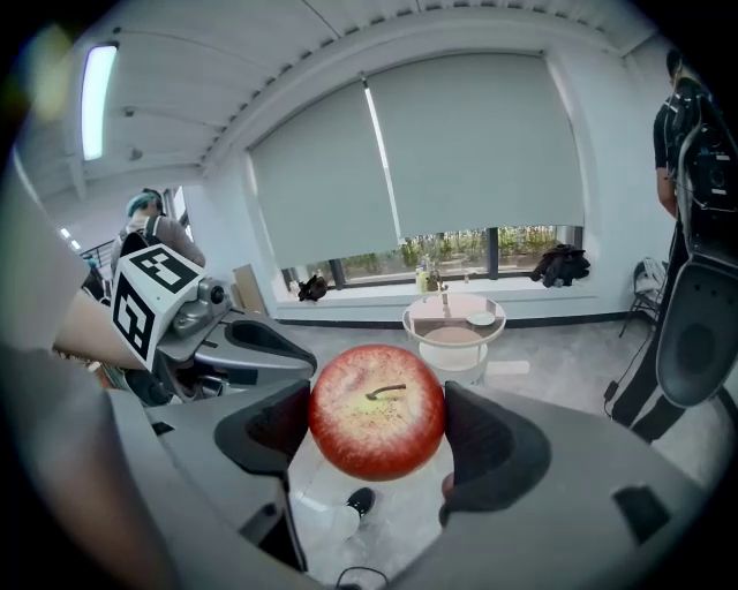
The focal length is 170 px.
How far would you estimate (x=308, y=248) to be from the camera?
6.962 ft

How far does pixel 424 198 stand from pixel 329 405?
5.771 feet

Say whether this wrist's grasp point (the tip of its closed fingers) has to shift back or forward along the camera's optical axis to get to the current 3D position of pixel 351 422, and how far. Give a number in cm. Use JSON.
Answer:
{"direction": "back", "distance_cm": 3.3}

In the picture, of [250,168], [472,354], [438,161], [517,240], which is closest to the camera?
[472,354]

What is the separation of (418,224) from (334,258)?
1.030 meters

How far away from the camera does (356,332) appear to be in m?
2.033

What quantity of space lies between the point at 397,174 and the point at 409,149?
268 mm

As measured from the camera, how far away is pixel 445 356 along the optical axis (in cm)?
107.3

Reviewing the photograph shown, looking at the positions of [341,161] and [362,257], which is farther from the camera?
[362,257]

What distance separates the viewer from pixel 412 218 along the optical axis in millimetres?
1570

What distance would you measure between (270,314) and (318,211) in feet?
6.071

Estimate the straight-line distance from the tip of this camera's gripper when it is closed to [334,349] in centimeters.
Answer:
182.4

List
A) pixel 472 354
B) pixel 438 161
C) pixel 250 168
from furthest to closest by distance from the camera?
1. pixel 250 168
2. pixel 438 161
3. pixel 472 354

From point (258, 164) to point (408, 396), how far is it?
120.01 inches

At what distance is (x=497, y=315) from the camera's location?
0.932 meters

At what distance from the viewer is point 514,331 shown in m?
1.414

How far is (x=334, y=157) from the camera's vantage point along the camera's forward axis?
1.539 m

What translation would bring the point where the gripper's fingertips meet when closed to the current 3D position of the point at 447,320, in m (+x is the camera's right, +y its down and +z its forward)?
(0.502, 0.096, 0.952)

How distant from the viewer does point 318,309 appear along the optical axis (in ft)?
7.233

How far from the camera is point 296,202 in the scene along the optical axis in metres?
1.908

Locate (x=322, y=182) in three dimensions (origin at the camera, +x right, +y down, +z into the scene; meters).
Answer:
(-0.537, -1.283, 1.706)

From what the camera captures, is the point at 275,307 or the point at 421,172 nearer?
the point at 421,172

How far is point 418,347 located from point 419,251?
101.7 cm

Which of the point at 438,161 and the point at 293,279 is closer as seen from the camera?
the point at 438,161

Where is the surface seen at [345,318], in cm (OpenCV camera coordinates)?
(-30.6, 25.6, 210.0)

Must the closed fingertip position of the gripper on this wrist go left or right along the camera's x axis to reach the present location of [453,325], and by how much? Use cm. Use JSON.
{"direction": "right", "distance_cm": 51.3}

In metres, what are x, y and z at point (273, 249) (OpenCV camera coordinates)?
(-1.433, -0.716, 2.353)
